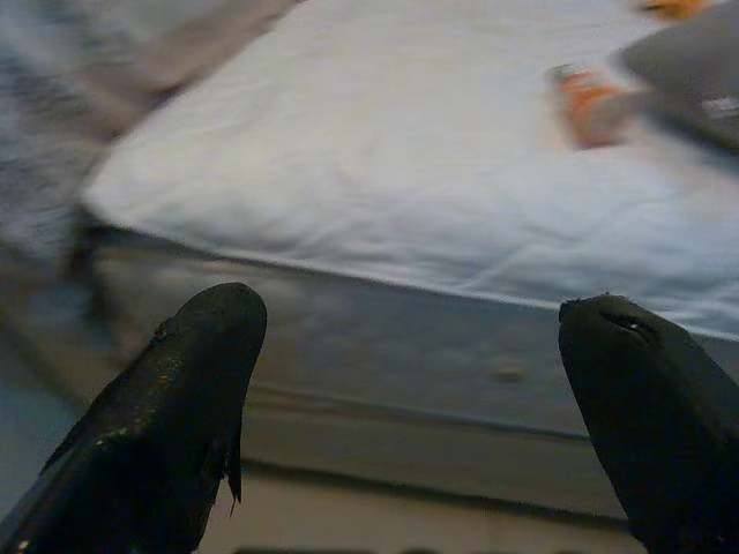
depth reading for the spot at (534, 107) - 605 mm
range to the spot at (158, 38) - 722 mm
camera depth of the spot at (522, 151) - 529 mm
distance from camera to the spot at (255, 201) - 516 mm
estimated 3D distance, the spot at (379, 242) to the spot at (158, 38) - 524 mm
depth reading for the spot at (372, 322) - 546 mm
